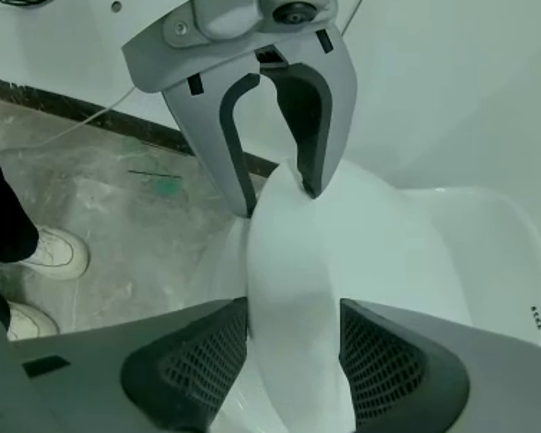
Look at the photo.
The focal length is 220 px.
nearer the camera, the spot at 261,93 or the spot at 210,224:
the spot at 261,93
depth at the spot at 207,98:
9.8 cm
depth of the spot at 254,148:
74.6 cm
